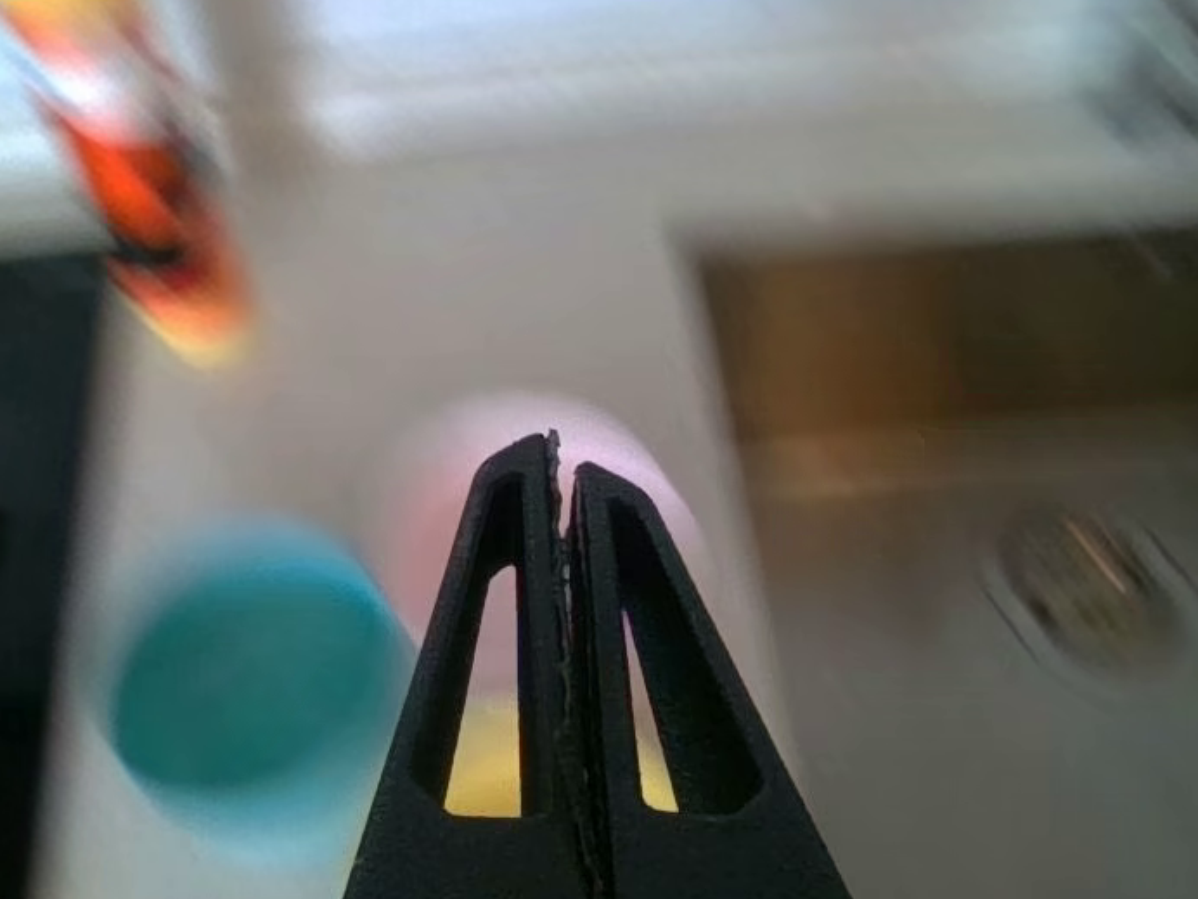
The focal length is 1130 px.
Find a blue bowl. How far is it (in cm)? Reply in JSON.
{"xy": [251, 681], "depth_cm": 45.3}
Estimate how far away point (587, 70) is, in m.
0.611
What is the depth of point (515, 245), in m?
0.581
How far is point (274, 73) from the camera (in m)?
0.610
